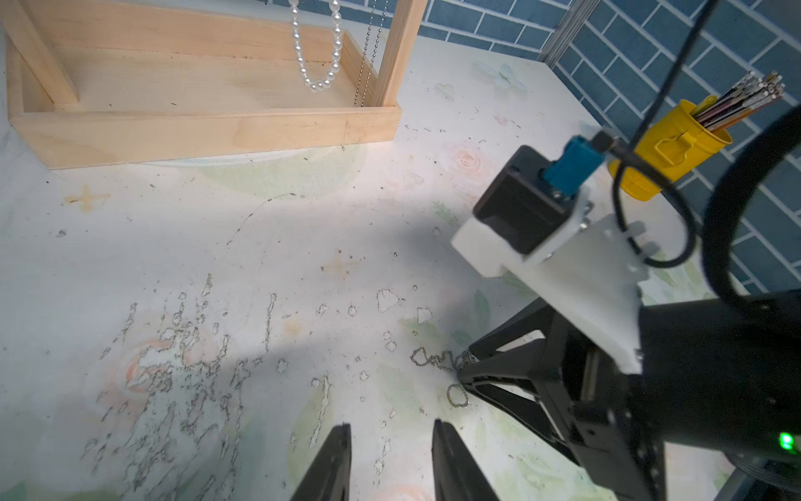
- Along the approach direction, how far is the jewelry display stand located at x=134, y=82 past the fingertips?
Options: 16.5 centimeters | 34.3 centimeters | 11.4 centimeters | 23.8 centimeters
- 23.8 centimeters
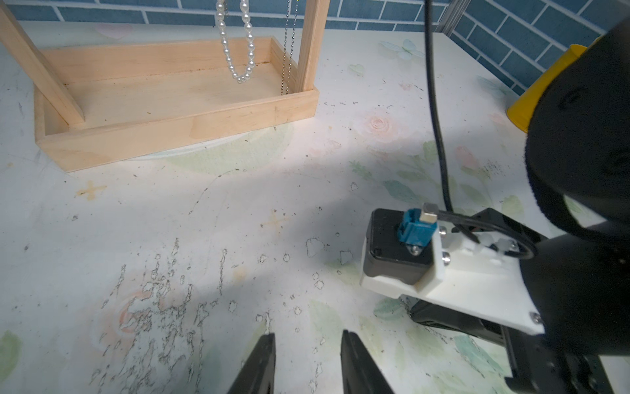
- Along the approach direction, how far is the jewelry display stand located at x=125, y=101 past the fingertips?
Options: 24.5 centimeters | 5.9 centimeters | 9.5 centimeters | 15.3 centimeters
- 24.5 centimeters
